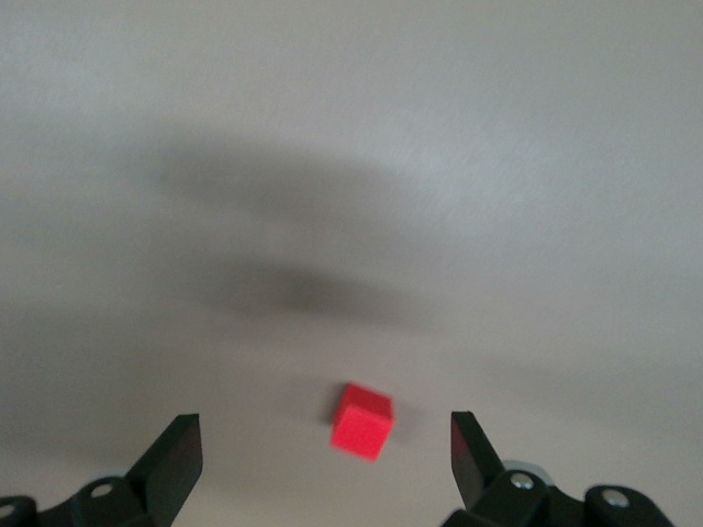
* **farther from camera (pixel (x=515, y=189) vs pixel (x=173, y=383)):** pixel (x=173, y=383)
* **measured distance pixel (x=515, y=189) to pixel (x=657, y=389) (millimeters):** 182
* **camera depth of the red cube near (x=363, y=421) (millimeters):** 288
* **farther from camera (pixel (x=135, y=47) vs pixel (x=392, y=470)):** pixel (x=392, y=470)
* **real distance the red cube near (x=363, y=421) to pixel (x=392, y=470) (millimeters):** 72
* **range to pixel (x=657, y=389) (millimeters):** 305
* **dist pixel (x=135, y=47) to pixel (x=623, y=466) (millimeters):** 452
